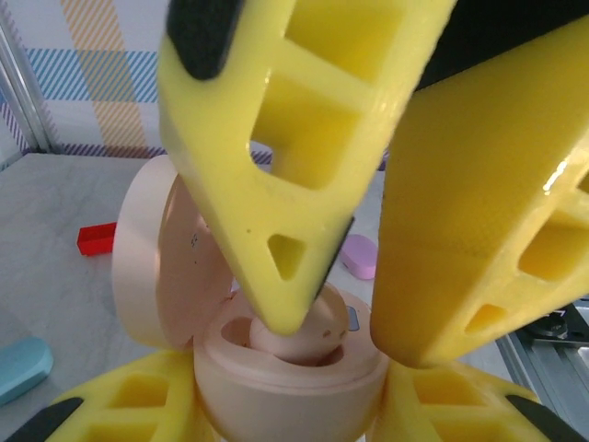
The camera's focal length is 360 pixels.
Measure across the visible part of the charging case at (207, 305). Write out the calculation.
Actual span ≈ 5.3 cm
Edges: (115, 237), (368, 425)
Apparent span = √((368 − 115)² + (425 − 237)²) = 315 px
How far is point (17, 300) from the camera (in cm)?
38.0
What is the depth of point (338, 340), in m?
0.066
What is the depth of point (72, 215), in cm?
50.4
